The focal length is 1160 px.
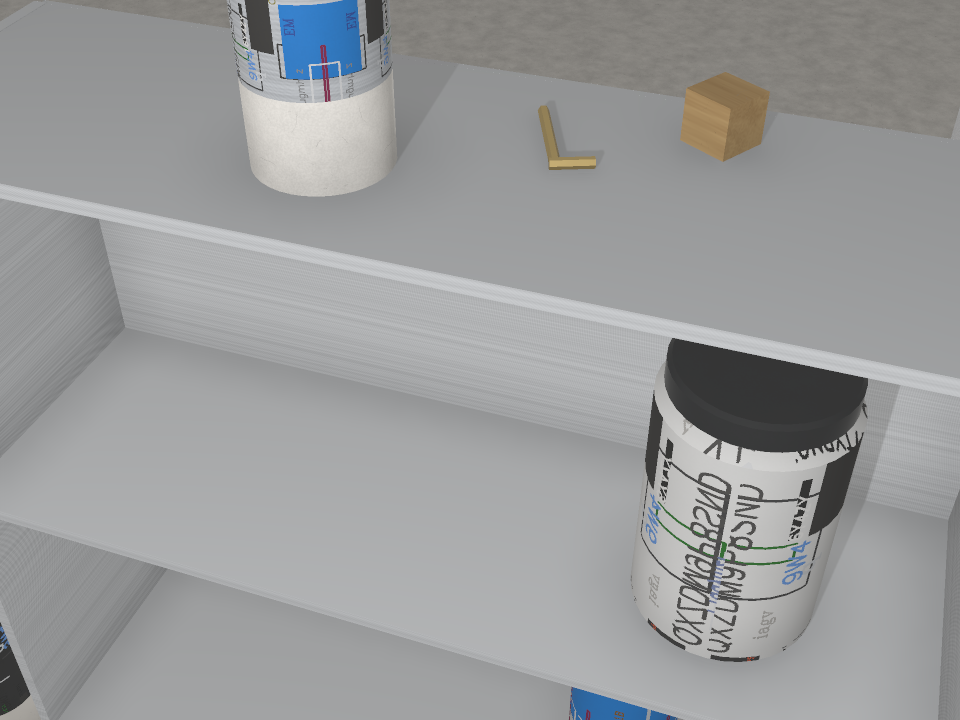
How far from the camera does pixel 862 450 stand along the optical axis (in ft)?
1.962

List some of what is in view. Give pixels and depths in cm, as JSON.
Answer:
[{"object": "jar", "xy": [741, 497], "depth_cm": 46.5}, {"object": "hex key", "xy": [553, 148], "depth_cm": 47.3}]

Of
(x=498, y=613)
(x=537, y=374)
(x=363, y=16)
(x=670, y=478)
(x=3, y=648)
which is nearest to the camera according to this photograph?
(x=363, y=16)

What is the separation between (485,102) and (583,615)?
24.6cm

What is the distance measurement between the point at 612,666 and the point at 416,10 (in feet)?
13.732

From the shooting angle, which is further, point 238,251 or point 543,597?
point 238,251

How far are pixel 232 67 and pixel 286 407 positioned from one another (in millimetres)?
212

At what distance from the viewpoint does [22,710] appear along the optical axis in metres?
0.978

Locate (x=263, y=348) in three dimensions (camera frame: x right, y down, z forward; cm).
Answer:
(-13.1, -0.7, 70.3)

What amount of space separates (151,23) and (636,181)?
275 mm

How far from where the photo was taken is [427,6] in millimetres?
4468

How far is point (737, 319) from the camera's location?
39.1 centimetres

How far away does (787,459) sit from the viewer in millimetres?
454

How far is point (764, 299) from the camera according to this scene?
1.313ft

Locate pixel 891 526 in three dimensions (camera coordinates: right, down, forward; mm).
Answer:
(214, 87, 603)

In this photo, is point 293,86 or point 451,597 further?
point 451,597

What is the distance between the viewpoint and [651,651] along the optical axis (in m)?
0.542

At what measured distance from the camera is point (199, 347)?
28.30 inches
